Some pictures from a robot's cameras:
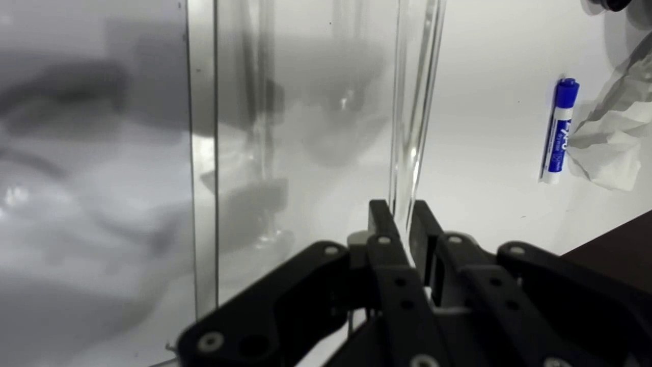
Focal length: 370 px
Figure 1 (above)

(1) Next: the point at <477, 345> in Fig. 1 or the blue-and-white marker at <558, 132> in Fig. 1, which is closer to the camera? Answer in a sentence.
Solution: Of the point at <477, 345> in Fig. 1 and the blue-and-white marker at <558, 132> in Fig. 1, the shallower in depth is the point at <477, 345> in Fig. 1.
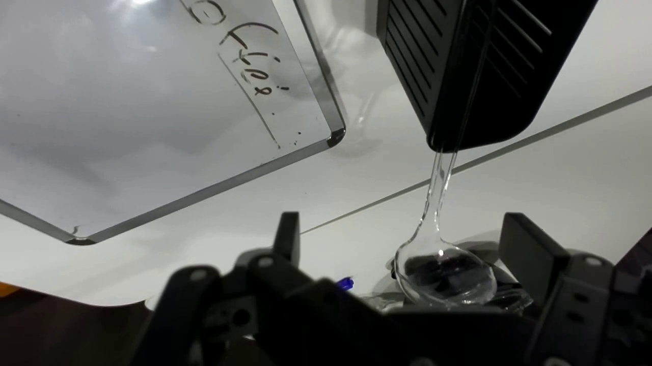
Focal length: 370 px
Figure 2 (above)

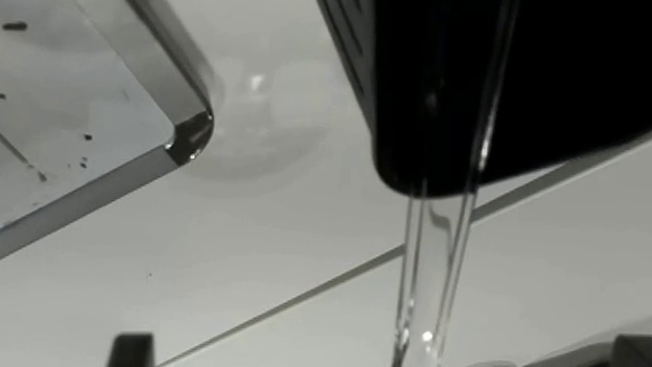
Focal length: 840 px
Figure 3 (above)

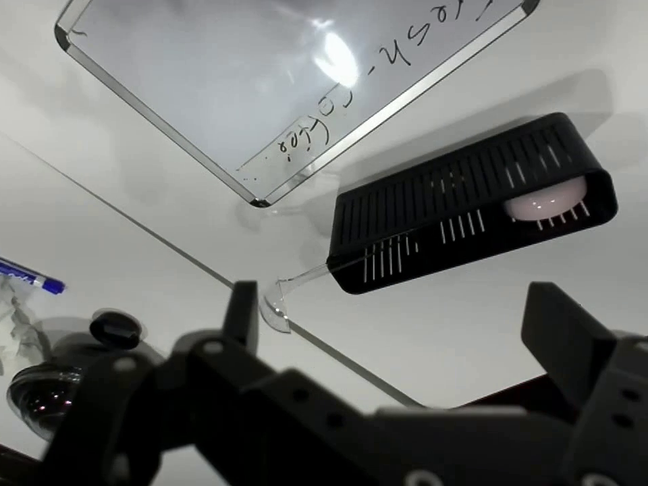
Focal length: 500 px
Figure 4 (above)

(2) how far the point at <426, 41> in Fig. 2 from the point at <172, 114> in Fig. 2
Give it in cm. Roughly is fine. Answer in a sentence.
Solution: The 3D distance between the point at <426, 41> in Fig. 2 and the point at <172, 114> in Fig. 2 comes to 18 cm.
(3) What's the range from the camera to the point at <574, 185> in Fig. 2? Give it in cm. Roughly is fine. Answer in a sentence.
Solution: The estimated depth of the point at <574, 185> in Fig. 2 from the camera is 57 cm.
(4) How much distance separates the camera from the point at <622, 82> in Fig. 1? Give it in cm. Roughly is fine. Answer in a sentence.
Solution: The distance between the lens and the point at <622, 82> in Fig. 1 is 45 cm.
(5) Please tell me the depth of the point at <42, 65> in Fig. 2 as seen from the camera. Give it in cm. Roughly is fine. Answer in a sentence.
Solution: The camera is separated from the point at <42, 65> in Fig. 2 by 22 cm.
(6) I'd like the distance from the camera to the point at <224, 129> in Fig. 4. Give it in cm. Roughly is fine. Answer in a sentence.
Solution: Looking through the camera, the point at <224, 129> in Fig. 4 is about 52 cm away.
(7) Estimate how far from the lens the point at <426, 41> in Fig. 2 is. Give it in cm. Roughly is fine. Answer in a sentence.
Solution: In camera coordinates, the point at <426, 41> in Fig. 2 has a depth of 18 cm.
